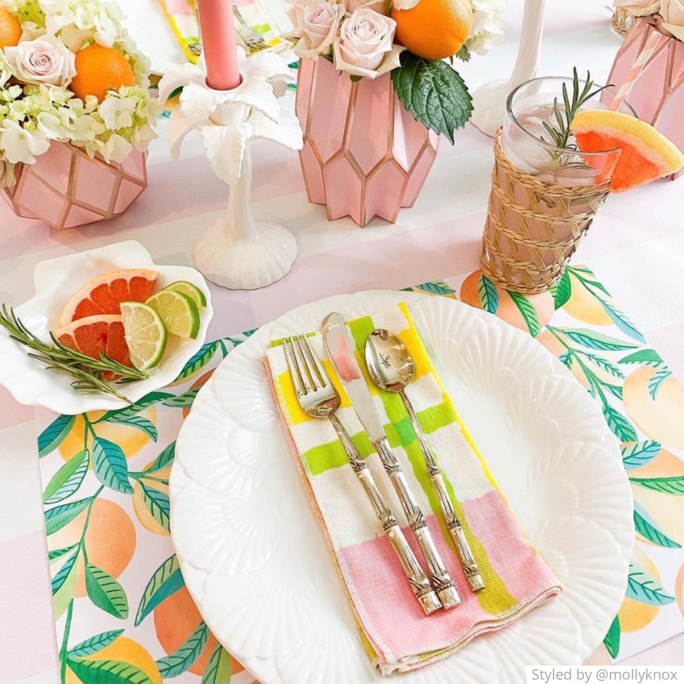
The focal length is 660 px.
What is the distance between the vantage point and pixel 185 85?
0.63 meters

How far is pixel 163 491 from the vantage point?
0.62 m

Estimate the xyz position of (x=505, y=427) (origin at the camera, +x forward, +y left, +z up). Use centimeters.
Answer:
(63, -16, -8)

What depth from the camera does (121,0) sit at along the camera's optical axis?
103cm

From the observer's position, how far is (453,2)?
65 cm

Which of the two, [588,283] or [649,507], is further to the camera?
[588,283]

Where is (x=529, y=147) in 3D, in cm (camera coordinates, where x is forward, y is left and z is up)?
(65, -18, 19)

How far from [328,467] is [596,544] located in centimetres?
23

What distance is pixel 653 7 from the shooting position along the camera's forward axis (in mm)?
801

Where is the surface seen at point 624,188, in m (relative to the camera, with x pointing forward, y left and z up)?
(0.62, -0.27, 0.14)

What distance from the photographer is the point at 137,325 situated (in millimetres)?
658

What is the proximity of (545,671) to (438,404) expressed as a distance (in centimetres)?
24

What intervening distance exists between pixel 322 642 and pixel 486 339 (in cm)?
33

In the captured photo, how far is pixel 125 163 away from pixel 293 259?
233 millimetres

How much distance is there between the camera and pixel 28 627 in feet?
1.80

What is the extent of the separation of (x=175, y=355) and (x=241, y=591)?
24cm

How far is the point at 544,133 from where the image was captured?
2.23 ft

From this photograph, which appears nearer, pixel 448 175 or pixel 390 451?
pixel 390 451

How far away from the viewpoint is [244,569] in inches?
20.9

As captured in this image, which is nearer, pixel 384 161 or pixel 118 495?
pixel 118 495

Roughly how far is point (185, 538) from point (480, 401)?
31 centimetres

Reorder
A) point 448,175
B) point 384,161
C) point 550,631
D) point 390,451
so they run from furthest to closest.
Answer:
point 448,175, point 384,161, point 390,451, point 550,631

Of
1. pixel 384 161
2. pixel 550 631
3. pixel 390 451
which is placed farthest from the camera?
pixel 384 161
